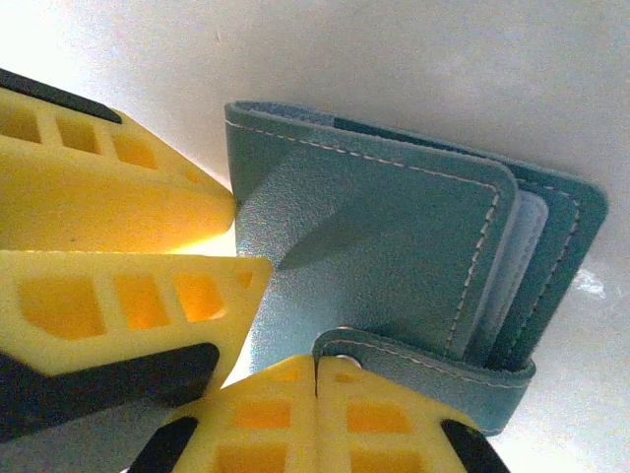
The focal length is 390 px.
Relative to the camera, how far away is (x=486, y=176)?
67 millimetres

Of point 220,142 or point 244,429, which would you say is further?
point 220,142

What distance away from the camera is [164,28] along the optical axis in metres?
0.109

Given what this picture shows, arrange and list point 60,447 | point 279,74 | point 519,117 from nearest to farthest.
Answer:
point 60,447
point 519,117
point 279,74

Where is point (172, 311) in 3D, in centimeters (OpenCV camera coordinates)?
(-2.3, 1.3, 6.4)

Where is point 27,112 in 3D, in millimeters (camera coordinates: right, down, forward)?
(-57, -25, 76)

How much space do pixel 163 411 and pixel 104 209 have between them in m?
0.048

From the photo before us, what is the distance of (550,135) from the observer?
72 millimetres

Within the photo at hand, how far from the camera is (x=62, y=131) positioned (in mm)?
81

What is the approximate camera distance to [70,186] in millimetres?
78

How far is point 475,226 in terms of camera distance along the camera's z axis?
70 mm

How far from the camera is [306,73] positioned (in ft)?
0.302

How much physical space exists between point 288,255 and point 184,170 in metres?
0.034

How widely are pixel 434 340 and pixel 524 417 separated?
4.5cm

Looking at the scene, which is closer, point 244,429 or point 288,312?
point 244,429

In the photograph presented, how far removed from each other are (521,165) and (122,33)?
4.68 inches

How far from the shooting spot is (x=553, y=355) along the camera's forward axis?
9.1 cm

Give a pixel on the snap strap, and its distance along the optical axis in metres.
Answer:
[443,372], 0.083 metres
